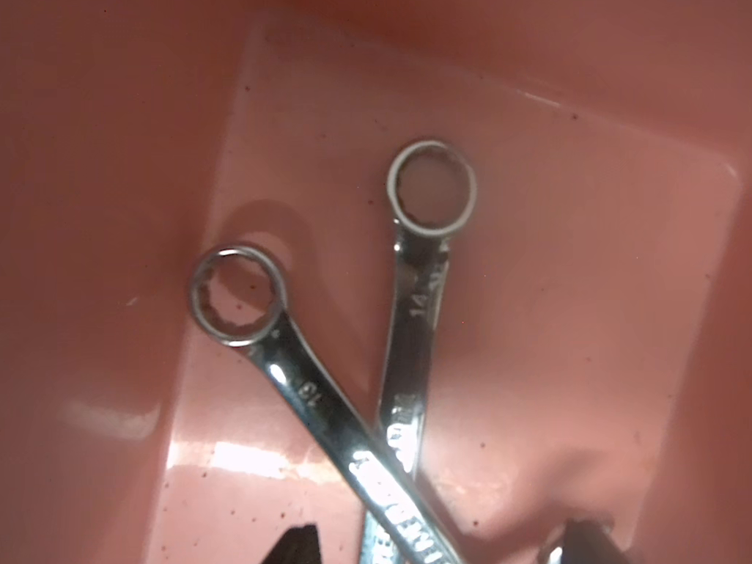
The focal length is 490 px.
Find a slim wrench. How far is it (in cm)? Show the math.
Position in the image: (273, 343)
Edge pixels: (210, 251), (409, 561)
Span in the image = sqrt((409 - 210)^2 + (561 - 251)^2) = 368 px
Real span ≈ 9.1 cm
Distance = focal length * real span / span in the image = 490 * 9.1 / 368 = 12.1 cm
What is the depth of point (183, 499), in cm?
12.7
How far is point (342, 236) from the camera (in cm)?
12.5
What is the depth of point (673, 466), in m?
0.141
